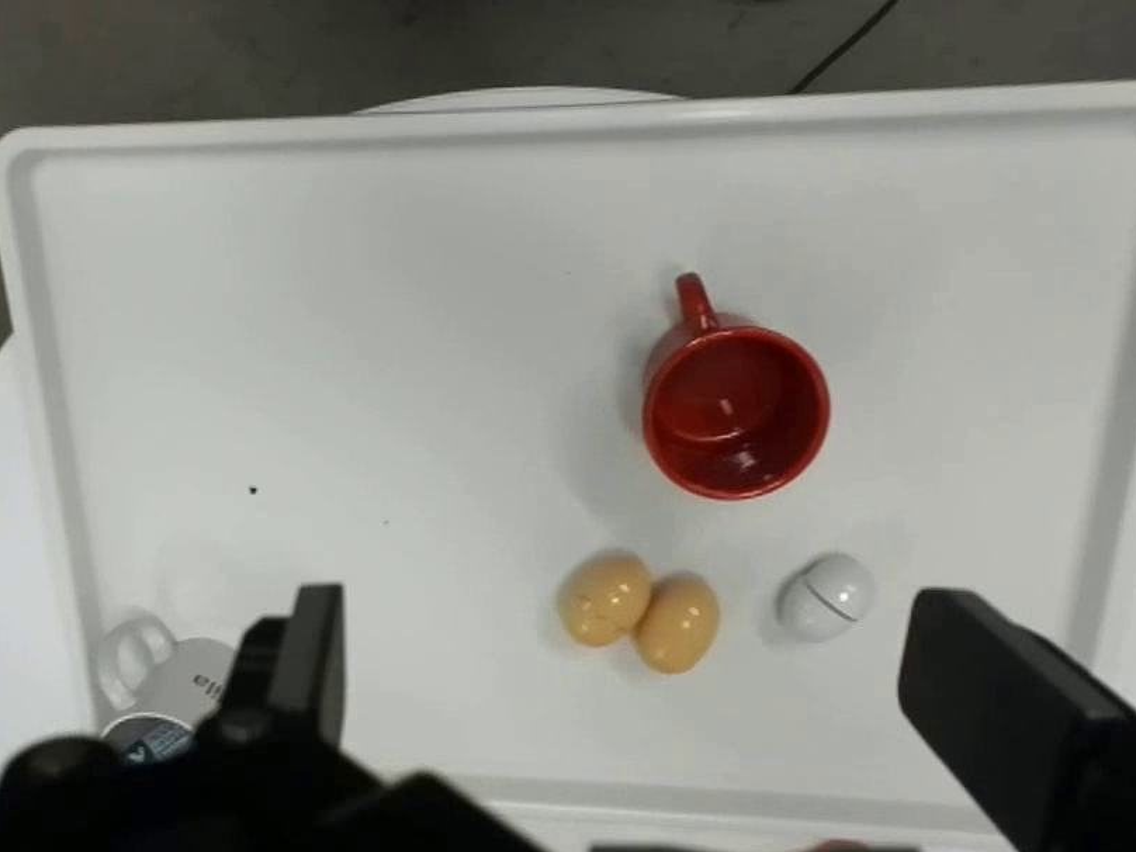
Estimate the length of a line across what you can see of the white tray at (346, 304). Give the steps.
Real span ≈ 46.0 cm
Opposite edges: (606, 105), (635, 826)
Apparent span = √((635 − 606)² + (826 − 105)²) = 722 px
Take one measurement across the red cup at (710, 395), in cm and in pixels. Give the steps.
Real span ≈ 9.9 cm
Opposite edges: (651, 355), (809, 463)
Apparent span = √((809 − 651)² + (463 − 355)²) = 191 px
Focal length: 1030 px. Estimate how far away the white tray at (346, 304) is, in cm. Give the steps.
Distance = focal length × real span ÷ apparent span = 1030 × 46.0 ÷ 722 = 65.6 cm
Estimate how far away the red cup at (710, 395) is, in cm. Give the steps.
Distance = focal length × real span ÷ apparent span = 1030 × 9.9 ÷ 191 = 53.4 cm
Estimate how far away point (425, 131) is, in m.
0.569
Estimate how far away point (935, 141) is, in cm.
54.0
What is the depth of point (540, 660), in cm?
68.4
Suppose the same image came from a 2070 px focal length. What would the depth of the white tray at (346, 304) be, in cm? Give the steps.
Distance = focal length × real span ÷ apparent span = 2070 × 46.0 ÷ 722 = 131.9 cm
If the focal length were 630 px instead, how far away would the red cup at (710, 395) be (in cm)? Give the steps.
Distance = focal length × real span ÷ apparent span = 630 × 9.9 ÷ 191 = 32.7 cm
